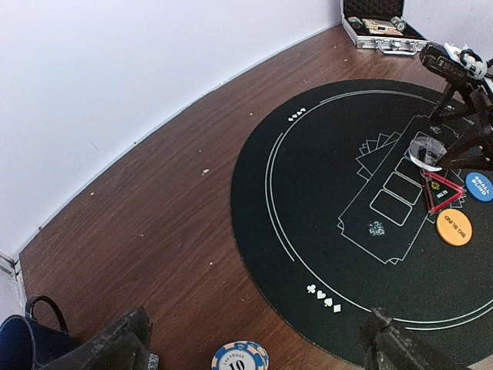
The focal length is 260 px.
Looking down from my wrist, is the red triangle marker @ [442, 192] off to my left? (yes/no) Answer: no
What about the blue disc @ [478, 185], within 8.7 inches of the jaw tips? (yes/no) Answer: no
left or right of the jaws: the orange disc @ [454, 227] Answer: right
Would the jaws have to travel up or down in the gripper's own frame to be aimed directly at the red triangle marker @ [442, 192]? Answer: down
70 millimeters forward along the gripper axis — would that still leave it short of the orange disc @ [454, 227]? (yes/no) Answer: yes
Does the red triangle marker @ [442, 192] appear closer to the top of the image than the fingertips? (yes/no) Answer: yes
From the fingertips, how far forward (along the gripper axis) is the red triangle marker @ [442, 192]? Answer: 18.5 centimeters
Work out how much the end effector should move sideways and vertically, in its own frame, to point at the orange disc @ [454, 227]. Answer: right by 23.0 centimeters, down by 4.7 centimeters
